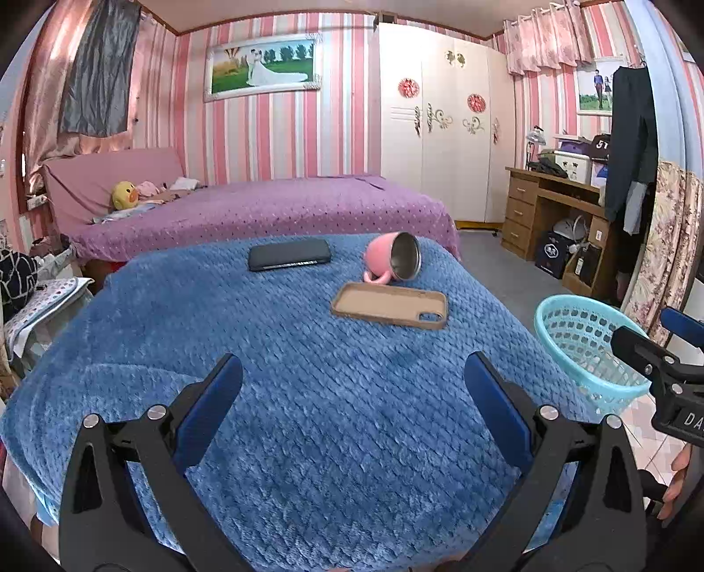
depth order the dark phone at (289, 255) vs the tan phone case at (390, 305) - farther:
the dark phone
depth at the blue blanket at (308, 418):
20.1 cm
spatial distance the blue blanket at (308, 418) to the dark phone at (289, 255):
33.6 cm
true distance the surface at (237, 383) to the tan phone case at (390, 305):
28.1 cm
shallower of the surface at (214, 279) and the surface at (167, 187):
the surface at (214, 279)
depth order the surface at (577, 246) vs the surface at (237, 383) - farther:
the surface at (577, 246)
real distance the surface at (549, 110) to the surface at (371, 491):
310.5 cm
